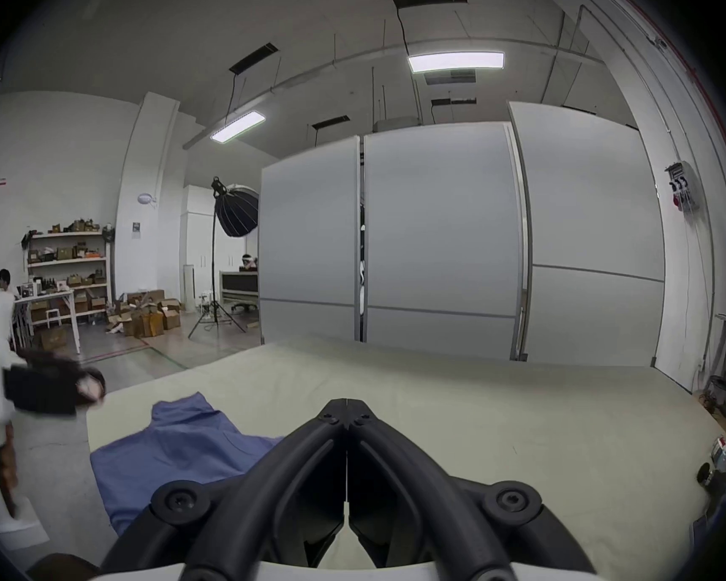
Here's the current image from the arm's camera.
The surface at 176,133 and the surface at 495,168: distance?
24 feet

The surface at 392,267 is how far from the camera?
5 feet

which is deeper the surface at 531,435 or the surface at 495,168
The surface at 495,168

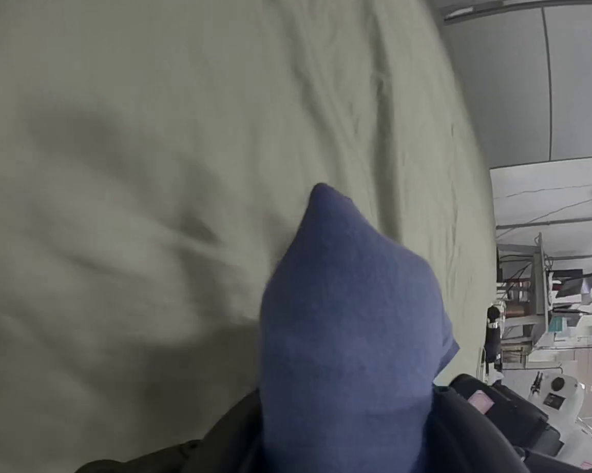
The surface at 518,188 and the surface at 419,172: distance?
9 feet

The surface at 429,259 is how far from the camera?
1 foot

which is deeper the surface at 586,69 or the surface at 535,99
The surface at 535,99

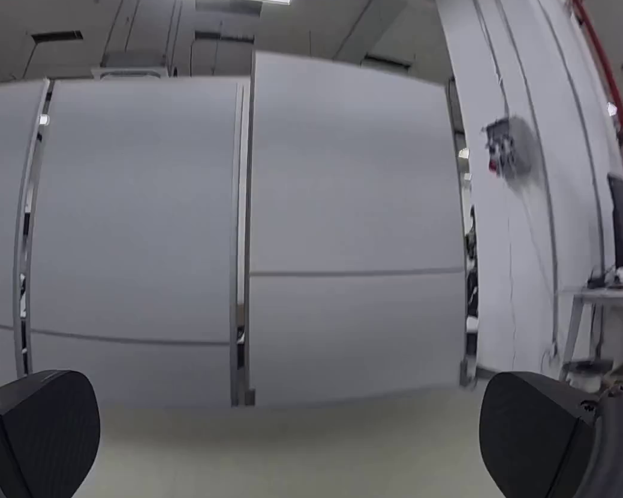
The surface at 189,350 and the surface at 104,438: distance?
2 feet

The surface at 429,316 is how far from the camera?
6 feet

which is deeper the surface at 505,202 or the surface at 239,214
The surface at 505,202

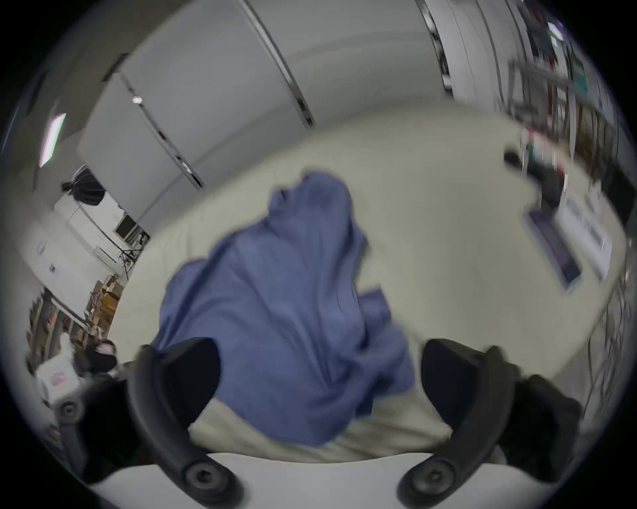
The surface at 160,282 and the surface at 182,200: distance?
4 feet

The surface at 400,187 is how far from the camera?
1 foot

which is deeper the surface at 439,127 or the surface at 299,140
The surface at 299,140

